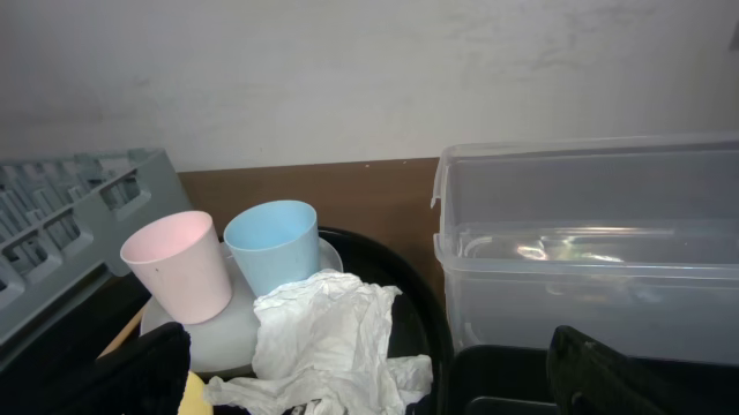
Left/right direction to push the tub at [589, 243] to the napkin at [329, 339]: left.
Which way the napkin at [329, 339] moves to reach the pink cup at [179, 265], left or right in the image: left.
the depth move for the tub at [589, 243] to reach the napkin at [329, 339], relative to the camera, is closer
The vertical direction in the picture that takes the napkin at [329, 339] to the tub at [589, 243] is up.
